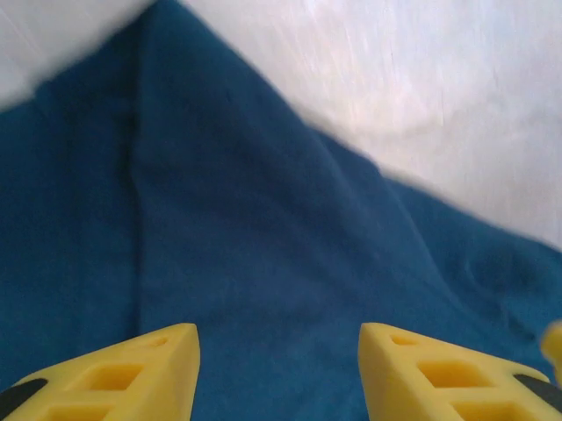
[request] How much farther into the scene does the surface at (x=529, y=185) lie than the surface at (x=347, y=270)?
A) 8.9 centimeters
B) 5.8 centimeters
[reply] A) 8.9 centimeters
[request] How much farther into the scene does the surface at (x=505, y=36) lie than the surface at (x=158, y=378)?
A) 32.4 centimeters
B) 9.9 centimeters
C) 17.9 centimeters
[reply] C) 17.9 centimeters
[request] Camera-to-surface at (x=190, y=318) range?
A) 14.2 centimeters
B) 6.8 centimeters
[reply] A) 14.2 centimeters
[request] I want to know how far the surface at (x=515, y=220) is from the camera.
A) 25.9 centimeters
B) 5.9 centimeters
C) 9.6 centimeters
D) 15.8 centimeters
[reply] A) 25.9 centimeters
[request] Distance of the surface at (x=90, y=259) from the lens?
A) 12.3 centimeters
B) 17.6 centimeters
[reply] A) 12.3 centimeters
[request] what is distance between the surface at (x=515, y=220) and the surface at (x=529, y=185)
A) 3.3 centimeters
B) 5.9 centimeters
[reply] A) 3.3 centimeters
[request] I need the actual distance from the surface at (x=190, y=318) to the surface at (x=90, y=259), not the on-screen one.
A) 8.4 centimeters
B) 4.6 centimeters
C) 2.5 centimeters
[reply] B) 4.6 centimeters
